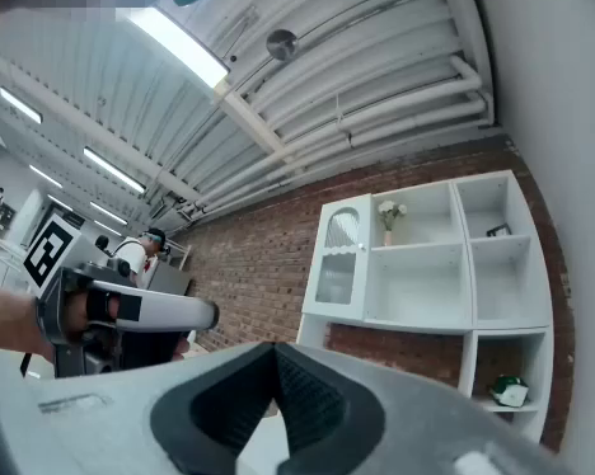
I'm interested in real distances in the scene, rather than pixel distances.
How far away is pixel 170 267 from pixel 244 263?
121.3 cm

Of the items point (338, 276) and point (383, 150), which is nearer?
point (338, 276)

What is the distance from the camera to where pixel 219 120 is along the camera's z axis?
6.245 feet

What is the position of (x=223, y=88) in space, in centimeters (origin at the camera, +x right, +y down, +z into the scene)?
(-61.4, -131.6, 137.0)

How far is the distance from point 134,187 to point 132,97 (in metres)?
1.671

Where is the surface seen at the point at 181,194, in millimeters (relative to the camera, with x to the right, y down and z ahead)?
(-2167, -824, 3203)

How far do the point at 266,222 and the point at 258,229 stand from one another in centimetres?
11.8

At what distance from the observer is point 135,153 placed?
246.8 centimetres

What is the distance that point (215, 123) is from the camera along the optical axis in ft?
6.414

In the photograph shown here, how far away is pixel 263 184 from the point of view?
7.145ft

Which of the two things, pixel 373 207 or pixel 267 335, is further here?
pixel 267 335

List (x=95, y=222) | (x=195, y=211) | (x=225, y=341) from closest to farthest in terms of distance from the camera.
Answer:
(x=225, y=341) < (x=195, y=211) < (x=95, y=222)

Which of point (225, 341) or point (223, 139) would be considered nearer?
point (225, 341)

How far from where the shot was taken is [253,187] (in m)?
2.217

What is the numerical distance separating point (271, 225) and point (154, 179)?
8.485ft

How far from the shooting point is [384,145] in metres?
1.427

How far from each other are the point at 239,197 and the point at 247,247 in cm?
75.7

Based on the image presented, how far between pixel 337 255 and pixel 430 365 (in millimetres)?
713

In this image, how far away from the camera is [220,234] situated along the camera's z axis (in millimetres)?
2710

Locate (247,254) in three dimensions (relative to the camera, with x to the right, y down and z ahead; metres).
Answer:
(-0.549, 0.188, 2.058)

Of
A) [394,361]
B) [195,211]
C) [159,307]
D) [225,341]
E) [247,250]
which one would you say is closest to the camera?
[159,307]

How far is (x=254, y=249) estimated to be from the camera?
2013 millimetres

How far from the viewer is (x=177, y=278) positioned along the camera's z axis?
235.7 centimetres
